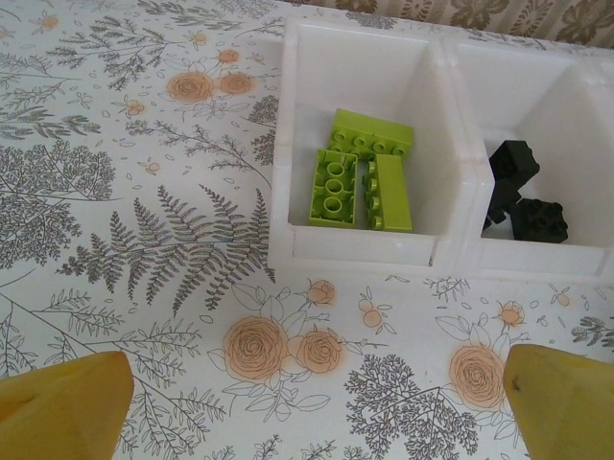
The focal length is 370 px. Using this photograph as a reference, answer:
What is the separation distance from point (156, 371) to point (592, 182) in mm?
326

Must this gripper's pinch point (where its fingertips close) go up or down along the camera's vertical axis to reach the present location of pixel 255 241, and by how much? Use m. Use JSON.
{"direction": "up", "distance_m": 0.026}

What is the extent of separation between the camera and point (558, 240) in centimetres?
28.5

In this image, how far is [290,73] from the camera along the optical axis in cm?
24.8

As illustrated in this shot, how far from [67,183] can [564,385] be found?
31.2cm

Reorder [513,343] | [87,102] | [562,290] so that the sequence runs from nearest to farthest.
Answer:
[513,343] < [562,290] < [87,102]

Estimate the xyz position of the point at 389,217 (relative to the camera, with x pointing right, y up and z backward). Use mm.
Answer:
(54, 9, -255)

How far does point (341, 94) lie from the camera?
0.325m

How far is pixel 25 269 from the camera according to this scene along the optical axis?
0.787 ft

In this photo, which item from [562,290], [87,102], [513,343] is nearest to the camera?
[513,343]

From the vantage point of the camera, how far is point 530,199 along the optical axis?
0.972 ft

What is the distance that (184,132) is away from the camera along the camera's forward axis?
0.311 metres

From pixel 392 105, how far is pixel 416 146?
62 millimetres

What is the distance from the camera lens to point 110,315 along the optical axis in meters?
0.233

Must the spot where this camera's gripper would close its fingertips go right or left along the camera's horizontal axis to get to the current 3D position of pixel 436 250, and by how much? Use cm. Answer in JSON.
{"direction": "right", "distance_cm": 7.8}

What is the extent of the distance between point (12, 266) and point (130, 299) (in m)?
0.080

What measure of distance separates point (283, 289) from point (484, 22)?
42.4cm

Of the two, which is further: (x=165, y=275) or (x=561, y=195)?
(x=561, y=195)

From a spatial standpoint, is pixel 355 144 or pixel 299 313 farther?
pixel 355 144

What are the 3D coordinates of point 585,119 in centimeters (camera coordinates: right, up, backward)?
(21.0, 8.5, -28.2)

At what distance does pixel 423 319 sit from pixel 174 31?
1.173ft

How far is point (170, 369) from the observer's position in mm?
223

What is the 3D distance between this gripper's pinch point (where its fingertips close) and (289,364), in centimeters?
14.9

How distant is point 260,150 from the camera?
0.312 meters

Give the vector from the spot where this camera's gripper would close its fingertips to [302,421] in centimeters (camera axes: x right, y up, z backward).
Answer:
(-0.6, -7.8, -12.5)

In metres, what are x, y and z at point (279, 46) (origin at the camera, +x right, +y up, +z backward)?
(-0.031, 0.189, -0.381)

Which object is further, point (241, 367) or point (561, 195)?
point (561, 195)
